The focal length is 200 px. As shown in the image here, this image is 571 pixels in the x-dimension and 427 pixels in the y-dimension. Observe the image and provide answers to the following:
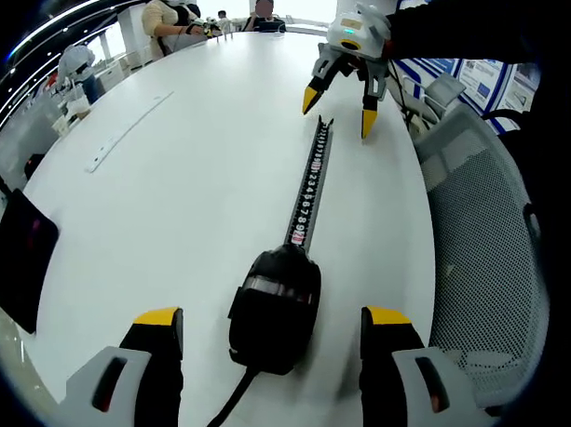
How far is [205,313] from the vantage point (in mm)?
153

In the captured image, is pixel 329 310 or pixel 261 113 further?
pixel 261 113

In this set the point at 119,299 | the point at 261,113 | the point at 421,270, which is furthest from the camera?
the point at 261,113

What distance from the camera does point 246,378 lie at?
121 mm

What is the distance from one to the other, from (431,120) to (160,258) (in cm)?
209.1

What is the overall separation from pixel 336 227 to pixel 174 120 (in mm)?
350

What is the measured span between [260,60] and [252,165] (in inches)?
20.93

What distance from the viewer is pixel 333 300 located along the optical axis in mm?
169

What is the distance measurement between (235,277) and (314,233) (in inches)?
3.67

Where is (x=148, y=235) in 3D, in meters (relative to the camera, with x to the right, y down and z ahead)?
(-0.158, 0.025, 0.187)

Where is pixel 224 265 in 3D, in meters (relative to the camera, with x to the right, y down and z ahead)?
(-0.059, 0.051, 0.181)

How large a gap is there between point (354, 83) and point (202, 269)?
60.3 cm

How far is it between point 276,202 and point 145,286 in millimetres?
176

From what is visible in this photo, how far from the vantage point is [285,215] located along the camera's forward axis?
219 mm

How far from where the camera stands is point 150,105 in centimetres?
35.5

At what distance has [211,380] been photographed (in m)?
0.118

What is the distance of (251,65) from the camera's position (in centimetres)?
48.7

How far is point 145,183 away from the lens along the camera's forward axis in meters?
0.226

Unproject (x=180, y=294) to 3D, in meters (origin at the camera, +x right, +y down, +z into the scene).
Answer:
(-0.101, 0.078, 0.159)

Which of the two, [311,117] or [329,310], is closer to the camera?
[329,310]

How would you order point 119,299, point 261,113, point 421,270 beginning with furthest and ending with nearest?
point 261,113 > point 421,270 > point 119,299

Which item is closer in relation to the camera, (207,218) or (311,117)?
(207,218)

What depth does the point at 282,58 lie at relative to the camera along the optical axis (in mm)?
553
